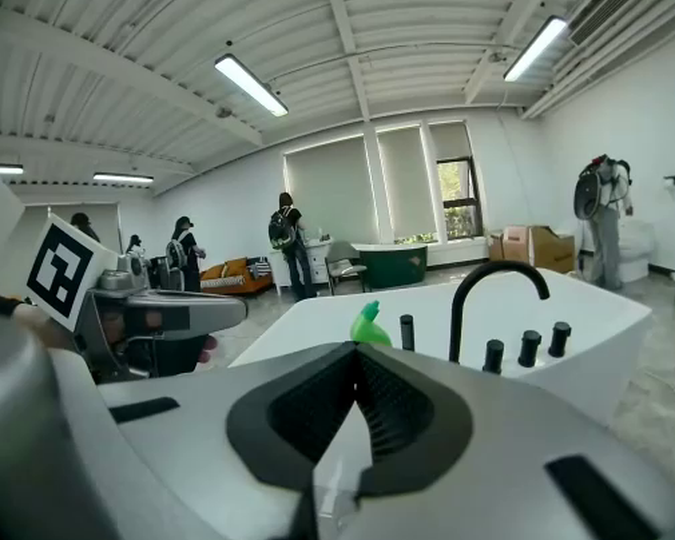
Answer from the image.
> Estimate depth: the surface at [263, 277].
139.6 in.
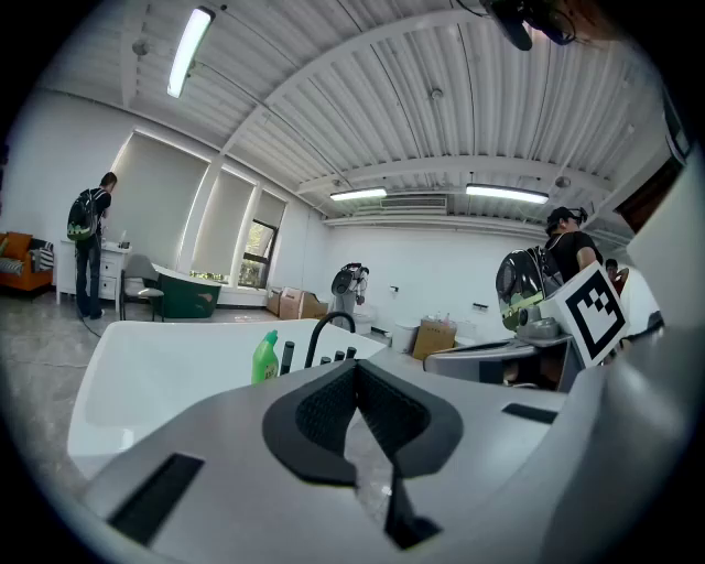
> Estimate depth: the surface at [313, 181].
117.9 in.
